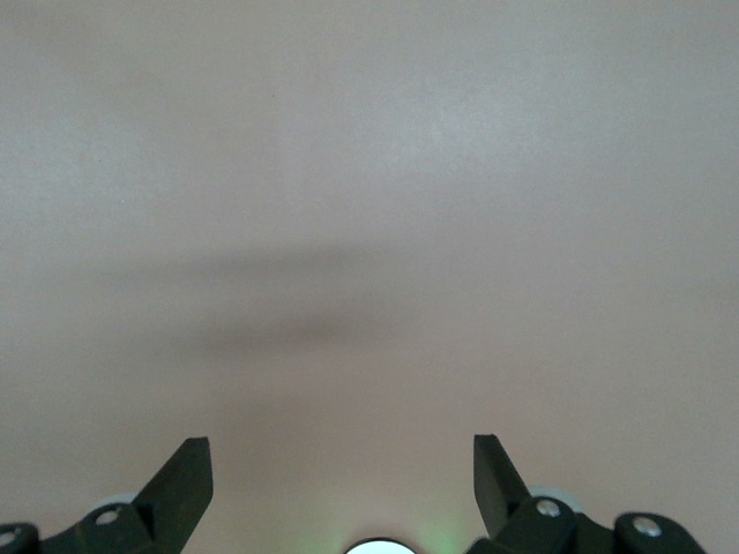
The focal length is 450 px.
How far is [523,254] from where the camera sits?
23.77 inches

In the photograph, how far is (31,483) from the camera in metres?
0.696

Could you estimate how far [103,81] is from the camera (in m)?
0.567

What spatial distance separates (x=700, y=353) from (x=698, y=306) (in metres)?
0.071

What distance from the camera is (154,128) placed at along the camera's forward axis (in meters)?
0.578

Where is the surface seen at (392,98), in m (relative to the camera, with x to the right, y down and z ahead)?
(0.025, -0.228, 0.565)

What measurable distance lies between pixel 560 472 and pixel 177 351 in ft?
1.968

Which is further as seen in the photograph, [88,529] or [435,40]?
[435,40]

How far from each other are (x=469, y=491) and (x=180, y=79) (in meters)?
0.712

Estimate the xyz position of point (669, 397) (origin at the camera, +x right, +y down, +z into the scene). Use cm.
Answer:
(43.1, 17.3, 64.3)

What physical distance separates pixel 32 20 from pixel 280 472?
0.693 meters

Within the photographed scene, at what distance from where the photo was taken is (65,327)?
64.0 cm

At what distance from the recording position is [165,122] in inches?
22.69

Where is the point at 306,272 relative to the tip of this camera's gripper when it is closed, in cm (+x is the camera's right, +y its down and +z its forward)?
(-8.0, -6.8, 45.2)

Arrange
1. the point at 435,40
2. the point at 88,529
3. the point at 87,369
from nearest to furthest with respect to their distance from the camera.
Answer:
1. the point at 88,529
2. the point at 435,40
3. the point at 87,369

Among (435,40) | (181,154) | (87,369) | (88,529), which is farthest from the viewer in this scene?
(87,369)

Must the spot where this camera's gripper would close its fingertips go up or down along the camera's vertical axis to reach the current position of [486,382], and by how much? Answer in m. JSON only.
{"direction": "down", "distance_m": 0.090}

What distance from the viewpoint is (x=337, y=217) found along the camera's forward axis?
0.598 metres

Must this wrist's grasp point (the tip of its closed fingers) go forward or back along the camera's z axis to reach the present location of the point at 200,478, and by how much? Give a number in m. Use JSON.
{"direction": "back", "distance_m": 0.023}

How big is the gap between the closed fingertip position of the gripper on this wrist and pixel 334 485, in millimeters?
584

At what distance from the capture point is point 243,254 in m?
0.612

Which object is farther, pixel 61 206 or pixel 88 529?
pixel 61 206

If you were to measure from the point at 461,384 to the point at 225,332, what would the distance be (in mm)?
346

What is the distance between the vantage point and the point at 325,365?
644 mm

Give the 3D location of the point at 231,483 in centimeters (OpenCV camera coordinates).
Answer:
(-21.8, 31.7, 68.9)

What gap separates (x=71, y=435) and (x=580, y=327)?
77.4 centimetres

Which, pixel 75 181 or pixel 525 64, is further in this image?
pixel 75 181
